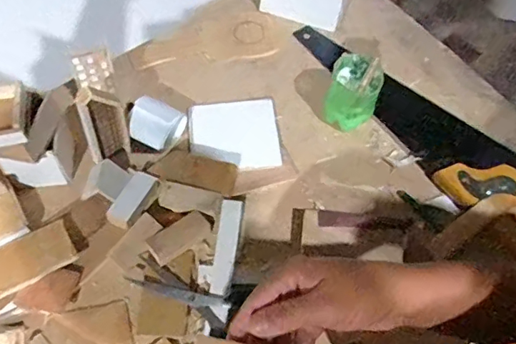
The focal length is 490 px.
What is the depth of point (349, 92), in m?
0.543
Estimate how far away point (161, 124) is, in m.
0.548
